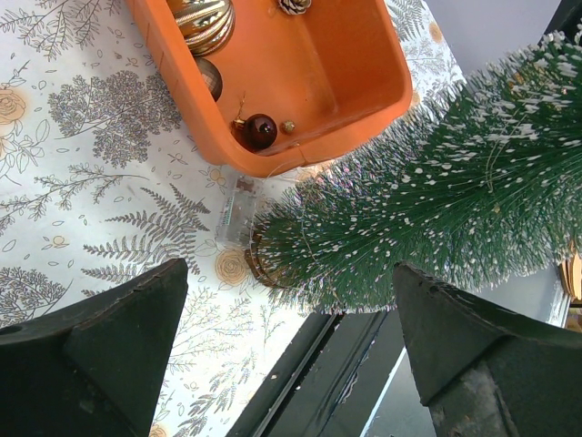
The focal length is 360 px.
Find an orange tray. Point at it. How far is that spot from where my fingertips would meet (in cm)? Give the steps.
Where the fingertips would meet: pixel (287, 268), depth ≈ 14.9 cm
Orange tray: pixel (326, 68), depth ≈ 47.3 cm
Ahead = object depth - fingertip depth = 47.3 - 14.9 = 32.4 cm
Right of the fingertips ≈ 4.7 cm
Down from the fingertips ≈ -22.4 cm
Total distance = sqrt(ahead^2 + right^2 + down^2) = sqrt(32.4^2 + 4.7^2 + (-22.4)^2) = 39.7 cm
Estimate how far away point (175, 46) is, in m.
0.258
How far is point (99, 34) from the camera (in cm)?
32.8
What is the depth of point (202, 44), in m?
0.327
